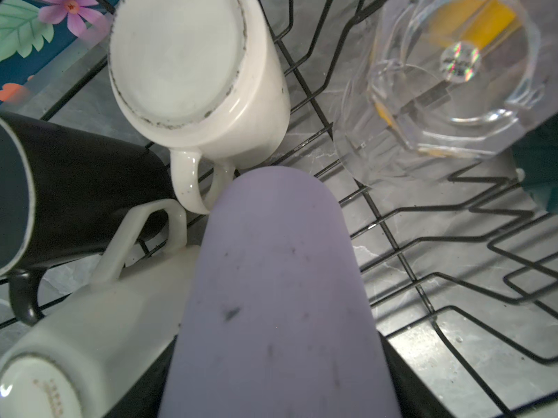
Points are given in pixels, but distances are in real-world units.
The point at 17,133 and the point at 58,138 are 0.7 inches apart.
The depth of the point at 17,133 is 4.3 inches.
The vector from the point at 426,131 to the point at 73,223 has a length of 6.7 inches.
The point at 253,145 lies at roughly 5.7 inches from the camera.
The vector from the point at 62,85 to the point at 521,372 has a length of 19.3 inches.
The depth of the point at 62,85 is 9.8 inches.
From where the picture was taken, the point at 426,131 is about 3.4 inches away.
